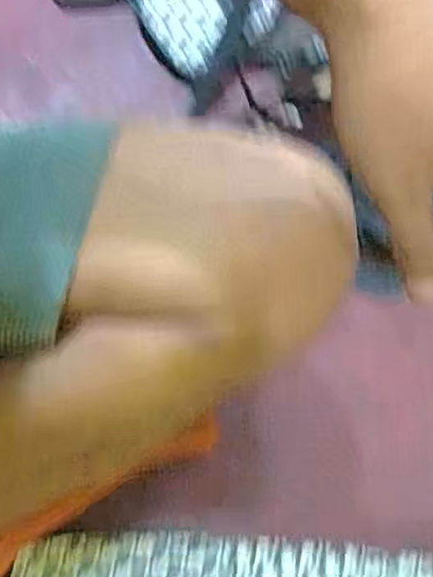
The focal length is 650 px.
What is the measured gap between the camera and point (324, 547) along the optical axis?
50.3 centimetres

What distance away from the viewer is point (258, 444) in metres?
0.510

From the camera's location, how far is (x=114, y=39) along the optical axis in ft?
2.218

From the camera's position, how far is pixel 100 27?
0.674 metres

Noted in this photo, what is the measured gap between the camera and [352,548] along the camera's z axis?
50.9 centimetres

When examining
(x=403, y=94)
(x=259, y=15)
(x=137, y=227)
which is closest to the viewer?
(x=403, y=94)

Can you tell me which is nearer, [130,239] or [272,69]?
[130,239]

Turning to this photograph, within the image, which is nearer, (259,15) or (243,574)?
(243,574)

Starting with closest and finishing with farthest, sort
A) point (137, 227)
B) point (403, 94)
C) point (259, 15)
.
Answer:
point (403, 94) → point (137, 227) → point (259, 15)

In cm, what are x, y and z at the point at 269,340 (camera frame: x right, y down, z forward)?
(2.9, 2.9, 36.1)

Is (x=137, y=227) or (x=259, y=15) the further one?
(x=259, y=15)

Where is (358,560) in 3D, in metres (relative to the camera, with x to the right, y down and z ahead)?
(0.107, 0.207, 0.504)

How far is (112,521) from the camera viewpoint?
1.598 ft

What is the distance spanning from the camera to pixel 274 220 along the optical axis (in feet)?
1.145

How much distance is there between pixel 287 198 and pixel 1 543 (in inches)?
11.92

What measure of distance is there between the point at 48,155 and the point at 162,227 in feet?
0.315

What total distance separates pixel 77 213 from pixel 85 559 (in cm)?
27.7

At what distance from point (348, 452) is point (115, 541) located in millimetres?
193

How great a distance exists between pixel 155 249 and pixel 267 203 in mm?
64

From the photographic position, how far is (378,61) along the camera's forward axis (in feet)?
0.798

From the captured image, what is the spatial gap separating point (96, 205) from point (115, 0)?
1.318 ft

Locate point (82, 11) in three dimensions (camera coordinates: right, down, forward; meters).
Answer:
(-0.141, -0.289, 0.673)

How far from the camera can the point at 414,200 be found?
26.7 cm
